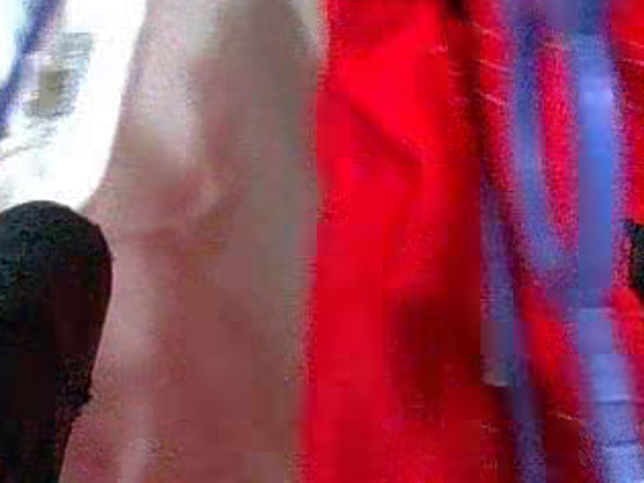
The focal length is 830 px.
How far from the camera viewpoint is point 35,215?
9.3 centimetres

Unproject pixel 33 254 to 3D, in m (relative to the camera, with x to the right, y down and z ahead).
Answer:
(-0.029, 0.001, 0.085)

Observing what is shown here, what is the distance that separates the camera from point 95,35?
0.224 meters

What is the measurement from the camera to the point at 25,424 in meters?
0.074

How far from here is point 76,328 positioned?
88 mm

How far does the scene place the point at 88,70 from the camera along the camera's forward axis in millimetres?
216

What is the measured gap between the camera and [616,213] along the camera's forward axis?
0.321ft

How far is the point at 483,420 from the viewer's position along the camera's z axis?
0.472ft

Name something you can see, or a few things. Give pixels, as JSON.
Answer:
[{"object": "purple hanger", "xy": [563, 111]}]

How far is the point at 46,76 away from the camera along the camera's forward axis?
0.230 metres
